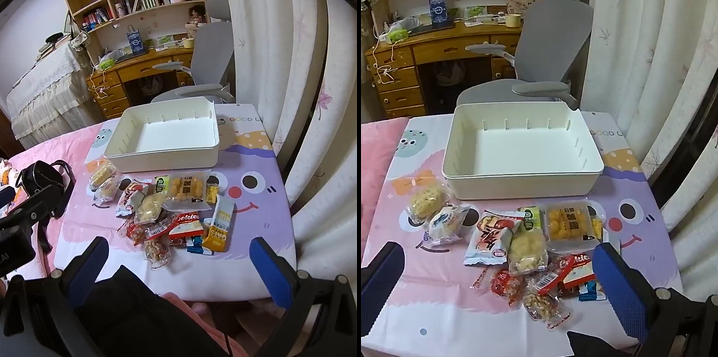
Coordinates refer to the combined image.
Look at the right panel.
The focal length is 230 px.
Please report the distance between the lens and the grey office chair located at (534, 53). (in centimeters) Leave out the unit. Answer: 98
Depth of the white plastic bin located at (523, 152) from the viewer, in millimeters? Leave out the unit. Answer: 604
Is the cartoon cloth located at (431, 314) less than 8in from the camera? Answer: no
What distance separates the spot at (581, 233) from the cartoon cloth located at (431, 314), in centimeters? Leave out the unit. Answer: 33
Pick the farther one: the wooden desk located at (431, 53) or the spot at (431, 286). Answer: wooden desk located at (431, 53)
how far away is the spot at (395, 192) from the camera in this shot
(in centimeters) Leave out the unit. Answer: 48
